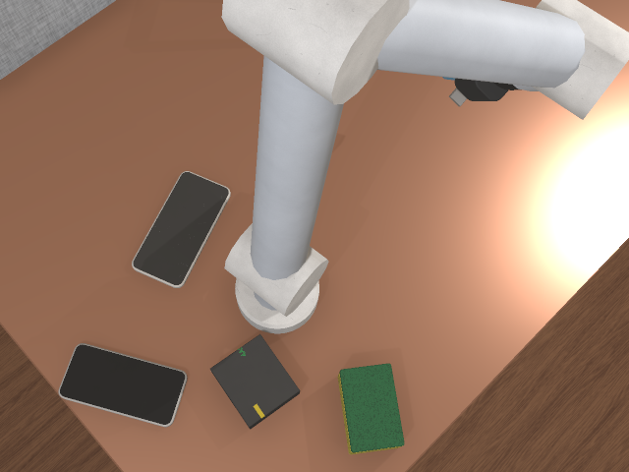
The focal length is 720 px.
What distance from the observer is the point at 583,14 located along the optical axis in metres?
0.604

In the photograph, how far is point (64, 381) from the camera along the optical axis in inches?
34.52

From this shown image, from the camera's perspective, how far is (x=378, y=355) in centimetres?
91.2

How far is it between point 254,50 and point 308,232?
46.1 centimetres

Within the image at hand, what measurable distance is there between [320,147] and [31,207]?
56.1 centimetres

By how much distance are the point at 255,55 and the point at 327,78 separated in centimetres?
66.0

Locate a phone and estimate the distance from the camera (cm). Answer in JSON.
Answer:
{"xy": [123, 384], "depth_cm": 87.8}

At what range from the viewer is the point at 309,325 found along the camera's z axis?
36.27 inches

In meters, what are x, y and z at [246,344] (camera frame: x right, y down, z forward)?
(-0.083, 0.132, 0.881)

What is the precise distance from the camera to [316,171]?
0.584 m

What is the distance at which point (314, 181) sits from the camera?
1.961ft

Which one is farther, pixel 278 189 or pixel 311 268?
pixel 311 268

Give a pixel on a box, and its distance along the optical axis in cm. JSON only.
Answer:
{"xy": [255, 381], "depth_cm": 86.6}

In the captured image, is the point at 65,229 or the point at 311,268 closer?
the point at 311,268

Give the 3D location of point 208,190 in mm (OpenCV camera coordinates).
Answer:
(-142, -61, 972)

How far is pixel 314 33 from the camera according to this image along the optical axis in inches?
16.48

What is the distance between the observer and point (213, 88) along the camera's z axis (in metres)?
1.037

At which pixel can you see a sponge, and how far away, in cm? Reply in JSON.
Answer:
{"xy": [370, 409], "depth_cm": 84.9}

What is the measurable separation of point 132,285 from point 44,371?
14.7cm

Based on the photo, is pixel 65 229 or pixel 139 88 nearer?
pixel 65 229
